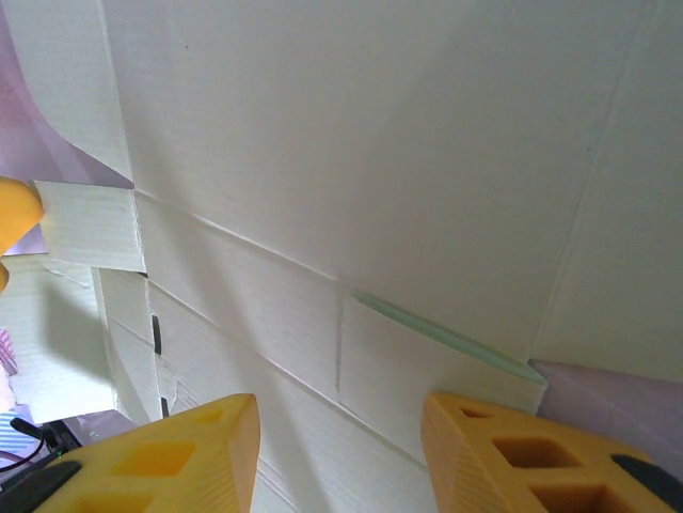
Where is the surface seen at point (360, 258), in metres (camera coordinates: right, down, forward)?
(0.005, 0.000, 0.092)

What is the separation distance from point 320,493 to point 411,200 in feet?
0.347

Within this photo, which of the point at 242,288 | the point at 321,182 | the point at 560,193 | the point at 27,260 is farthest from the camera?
the point at 27,260

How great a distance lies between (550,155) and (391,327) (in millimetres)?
48

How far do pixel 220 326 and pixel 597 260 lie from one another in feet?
0.374

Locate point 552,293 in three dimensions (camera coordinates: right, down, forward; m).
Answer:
(0.035, 0.006, 0.068)

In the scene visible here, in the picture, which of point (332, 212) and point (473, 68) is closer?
point (473, 68)

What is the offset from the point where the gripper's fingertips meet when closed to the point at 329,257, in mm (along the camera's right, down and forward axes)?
(-3, -35, 5)

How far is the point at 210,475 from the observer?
0.062 m

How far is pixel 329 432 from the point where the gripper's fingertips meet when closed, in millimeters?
32

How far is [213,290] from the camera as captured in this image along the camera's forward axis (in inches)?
5.38

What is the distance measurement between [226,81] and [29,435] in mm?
525

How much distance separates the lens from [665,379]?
6.2 centimetres

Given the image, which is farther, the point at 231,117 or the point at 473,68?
the point at 231,117

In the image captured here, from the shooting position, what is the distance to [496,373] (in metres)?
0.079

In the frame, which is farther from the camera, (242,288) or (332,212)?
(242,288)

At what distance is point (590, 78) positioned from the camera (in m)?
0.055

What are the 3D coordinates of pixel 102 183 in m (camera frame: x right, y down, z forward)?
(-0.096, -0.031, 0.170)

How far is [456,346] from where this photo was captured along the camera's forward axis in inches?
3.28

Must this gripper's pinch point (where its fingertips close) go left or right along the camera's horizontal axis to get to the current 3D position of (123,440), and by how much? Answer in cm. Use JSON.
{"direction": "left", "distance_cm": 3.7}

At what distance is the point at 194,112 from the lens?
11.2cm

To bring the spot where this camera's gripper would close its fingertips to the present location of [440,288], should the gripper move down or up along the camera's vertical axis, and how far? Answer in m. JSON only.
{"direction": "up", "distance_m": 0.029}

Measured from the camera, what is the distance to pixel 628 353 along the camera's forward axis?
64 mm

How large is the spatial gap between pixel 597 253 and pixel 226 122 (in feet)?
0.281

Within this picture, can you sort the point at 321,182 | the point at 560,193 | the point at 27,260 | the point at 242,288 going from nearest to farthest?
the point at 560,193 < the point at 321,182 < the point at 242,288 < the point at 27,260

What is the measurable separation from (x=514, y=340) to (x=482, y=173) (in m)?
0.030

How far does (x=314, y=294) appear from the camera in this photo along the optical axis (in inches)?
4.14
